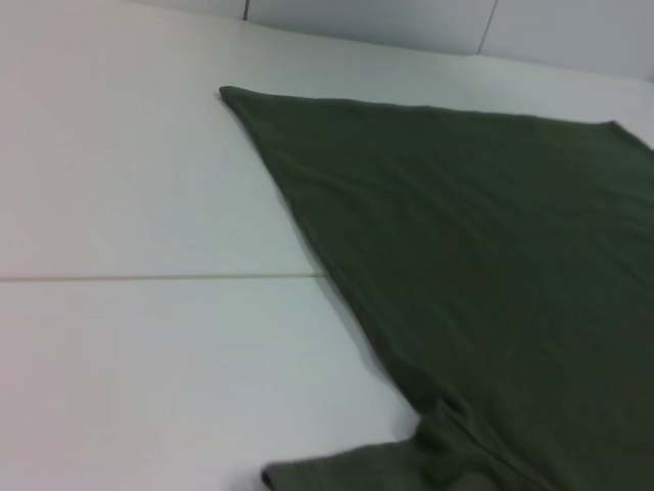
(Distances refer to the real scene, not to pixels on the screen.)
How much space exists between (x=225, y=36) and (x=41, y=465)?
0.62 m

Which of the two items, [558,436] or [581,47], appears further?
[581,47]

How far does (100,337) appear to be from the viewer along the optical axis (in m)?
0.30

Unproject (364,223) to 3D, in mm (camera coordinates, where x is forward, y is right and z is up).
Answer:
(439, 32, 19)

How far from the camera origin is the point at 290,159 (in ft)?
1.65

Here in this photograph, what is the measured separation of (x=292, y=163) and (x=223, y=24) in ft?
1.27

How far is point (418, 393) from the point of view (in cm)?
30.7

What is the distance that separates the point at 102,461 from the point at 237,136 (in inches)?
13.03

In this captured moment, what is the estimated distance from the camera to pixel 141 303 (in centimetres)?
32.2

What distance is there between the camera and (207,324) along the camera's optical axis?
320 mm

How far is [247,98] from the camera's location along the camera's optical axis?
581mm

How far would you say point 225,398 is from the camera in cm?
28.1

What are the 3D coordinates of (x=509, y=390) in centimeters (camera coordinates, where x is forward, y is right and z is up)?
(32.4, 9.8, -7.3)

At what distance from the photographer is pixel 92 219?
0.37 m

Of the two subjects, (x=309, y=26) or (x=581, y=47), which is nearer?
(x=309, y=26)

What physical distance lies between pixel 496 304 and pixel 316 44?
0.54m

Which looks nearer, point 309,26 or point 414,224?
point 414,224

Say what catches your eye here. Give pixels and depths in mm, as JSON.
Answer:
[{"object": "navy green shirt", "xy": [491, 266], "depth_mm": 429}, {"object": "white table", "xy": [144, 308], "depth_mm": 320}]
